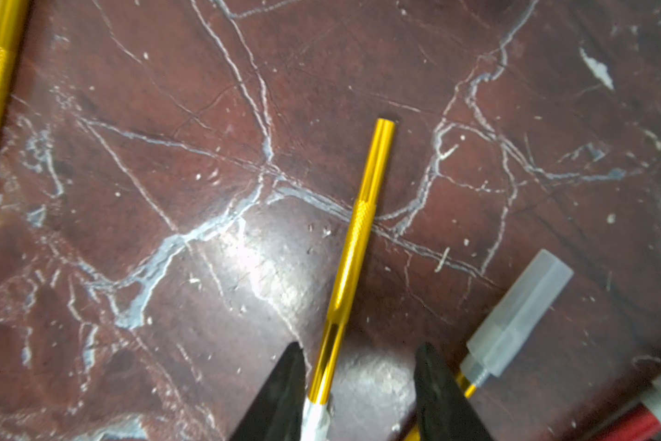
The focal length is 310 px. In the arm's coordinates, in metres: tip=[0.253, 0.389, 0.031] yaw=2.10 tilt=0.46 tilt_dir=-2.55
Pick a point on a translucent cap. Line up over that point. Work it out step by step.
Translucent cap: at (502, 332)
Going straight down, the gripper lands at: (360, 330)
Offset right in the picture ≈ 0.046 m
Offset up in the picture ≈ 0.005 m
Picture right, in the arm's axes = (cos(yaw), sin(yaw)) = (cos(2.10), sin(2.10)) = (-0.505, 0.863)
Picture up, in the arm's axes = (-sin(yaw), cos(yaw)) = (-0.863, -0.505)
Move = offset right * picture right + offset up * picture up = 0.046 * (-0.505, 0.863) + 0.005 * (-0.863, -0.505) = (-0.028, 0.037) m
Target = tip + move = (0.253, 0.389) + (-0.028, 0.037) = (0.225, 0.426) m
Distance to move = sqrt((-0.028)^2 + 0.037^2) = 0.046 m
Lined up already (within 0.02 m)? 0.046 >= 0.02, so no
